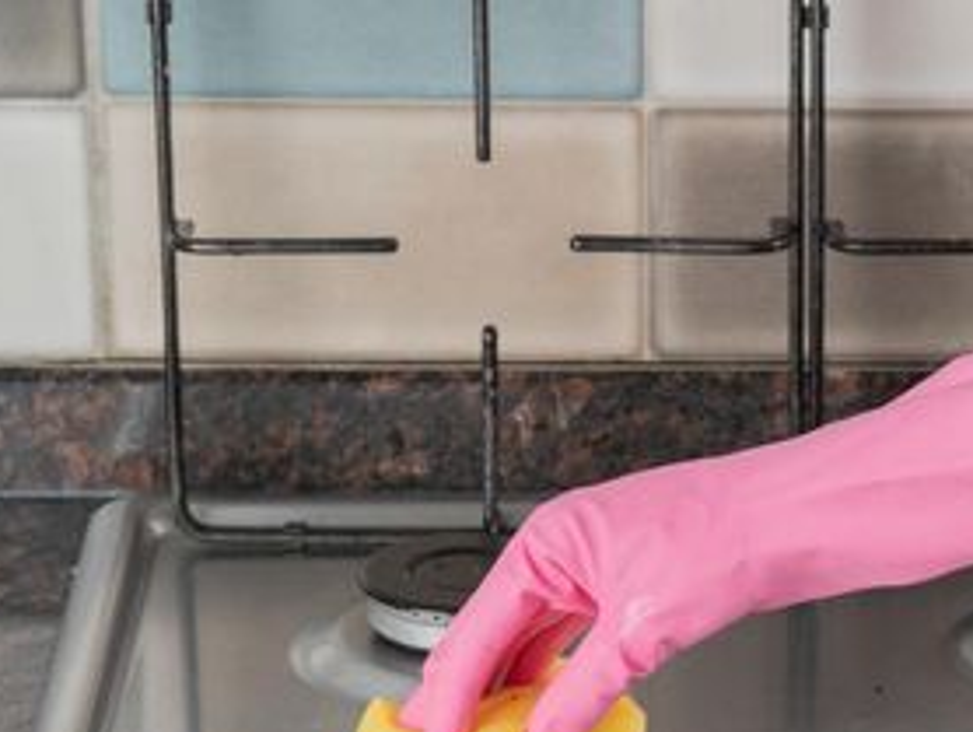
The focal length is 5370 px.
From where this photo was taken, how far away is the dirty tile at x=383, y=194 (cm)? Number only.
204.0
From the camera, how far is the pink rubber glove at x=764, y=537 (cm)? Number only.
175.0
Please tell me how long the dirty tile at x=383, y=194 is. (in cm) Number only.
19.7
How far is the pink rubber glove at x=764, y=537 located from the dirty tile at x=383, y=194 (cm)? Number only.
35.4
